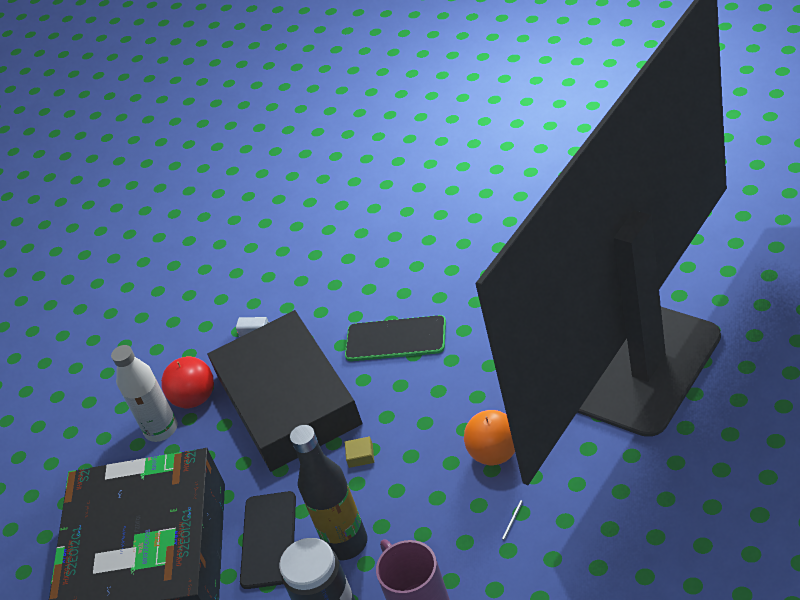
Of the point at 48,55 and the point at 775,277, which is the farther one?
the point at 48,55

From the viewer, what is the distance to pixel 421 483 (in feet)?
6.197

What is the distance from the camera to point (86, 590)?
177.1 centimetres

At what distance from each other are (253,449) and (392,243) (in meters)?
0.439

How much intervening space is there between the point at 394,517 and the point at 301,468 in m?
0.197

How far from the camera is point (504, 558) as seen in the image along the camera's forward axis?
1.778m

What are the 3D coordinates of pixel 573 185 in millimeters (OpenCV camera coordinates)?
(202, -133, 1606)

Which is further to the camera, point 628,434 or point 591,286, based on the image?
point 628,434

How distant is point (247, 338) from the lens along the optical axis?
2075mm

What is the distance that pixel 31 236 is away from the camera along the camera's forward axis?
2.442 metres

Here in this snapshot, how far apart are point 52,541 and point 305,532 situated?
0.372 meters

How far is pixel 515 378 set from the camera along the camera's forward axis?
5.324ft

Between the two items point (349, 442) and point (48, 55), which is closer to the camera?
point (349, 442)

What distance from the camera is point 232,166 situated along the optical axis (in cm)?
246.3

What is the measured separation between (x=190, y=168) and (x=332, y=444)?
734 millimetres

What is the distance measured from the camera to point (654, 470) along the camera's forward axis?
1.825 meters

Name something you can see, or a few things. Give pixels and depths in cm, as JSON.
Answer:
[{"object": "mug", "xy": [409, 572], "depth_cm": 175.3}, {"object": "bottle", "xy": [143, 395], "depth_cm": 197.1}]

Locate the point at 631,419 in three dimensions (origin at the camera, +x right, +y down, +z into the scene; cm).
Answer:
(31.5, 16.2, 187.8)
